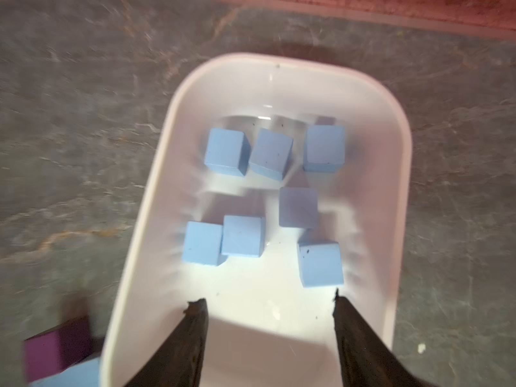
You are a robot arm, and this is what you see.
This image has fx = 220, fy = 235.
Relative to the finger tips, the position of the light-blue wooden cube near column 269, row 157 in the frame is higher.
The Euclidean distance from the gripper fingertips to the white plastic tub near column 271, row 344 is 114 millimeters.
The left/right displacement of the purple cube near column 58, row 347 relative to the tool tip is 164 millimeters left.
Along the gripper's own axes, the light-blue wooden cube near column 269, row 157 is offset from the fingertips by 1 millimeter left, 31 millimeters up and 106 millimeters forward.
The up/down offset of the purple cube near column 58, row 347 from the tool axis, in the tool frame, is 90 millimeters down.
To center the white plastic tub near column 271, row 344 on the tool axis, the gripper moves 1 millimeter right and 104 millimeters down.
